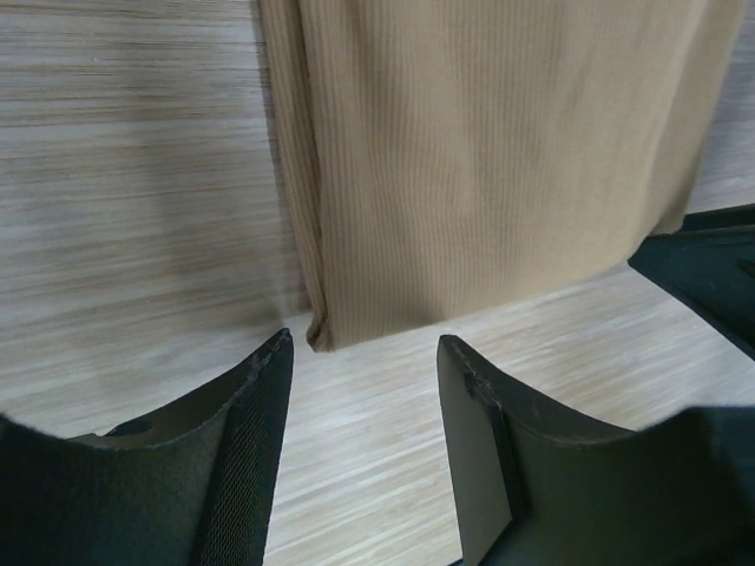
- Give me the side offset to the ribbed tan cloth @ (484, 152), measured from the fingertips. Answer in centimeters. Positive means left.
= -3.3
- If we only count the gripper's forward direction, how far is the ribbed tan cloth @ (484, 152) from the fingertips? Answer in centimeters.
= 2.9
